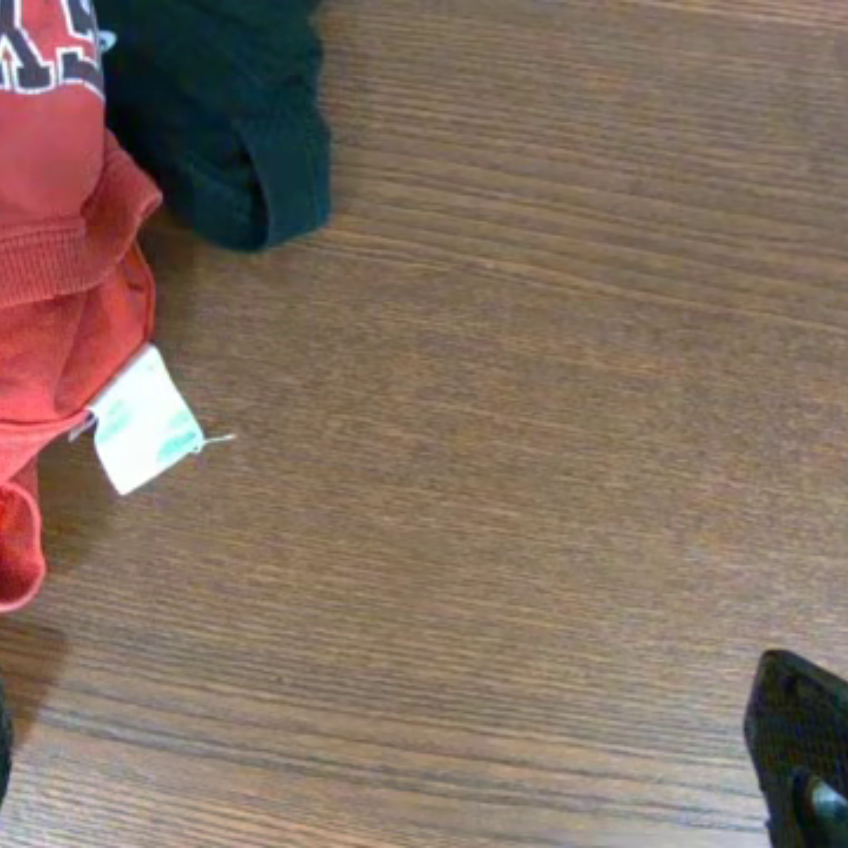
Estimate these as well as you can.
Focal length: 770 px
the small white label at (149, 434)_width: 1.2 inches
true distance the black garment at (210, 60) to the small white label at (149, 434): 4.6 inches
distance from camera to the small white label at (149, 434): 9.5 inches
